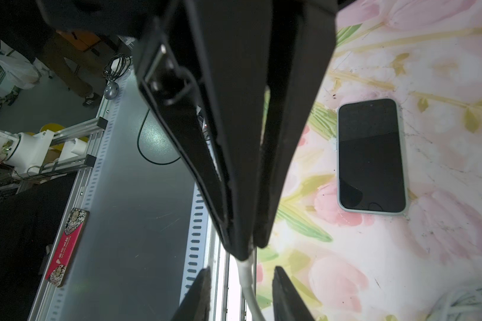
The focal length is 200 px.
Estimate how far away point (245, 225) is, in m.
0.071
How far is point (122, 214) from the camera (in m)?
0.463
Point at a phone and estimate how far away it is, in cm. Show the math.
Location: (372, 191)
Edge pixels: (365, 101), (373, 213)
Apparent size = √((373 - 365)² + (213 - 101)²) = 112 px
Physical size ≈ 14.9 cm
Depth = focal length · physical size / apparent size = 200 · 14.9 / 112 = 26.6 cm
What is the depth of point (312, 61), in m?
0.061
